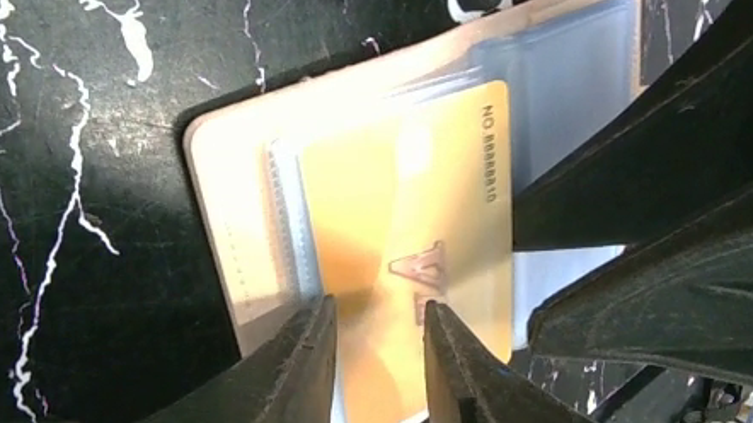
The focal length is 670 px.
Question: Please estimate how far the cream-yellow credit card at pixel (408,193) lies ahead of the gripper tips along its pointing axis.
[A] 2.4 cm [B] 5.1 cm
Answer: A

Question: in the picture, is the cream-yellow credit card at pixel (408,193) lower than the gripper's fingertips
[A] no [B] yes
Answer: A

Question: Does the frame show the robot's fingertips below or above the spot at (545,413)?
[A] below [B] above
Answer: B

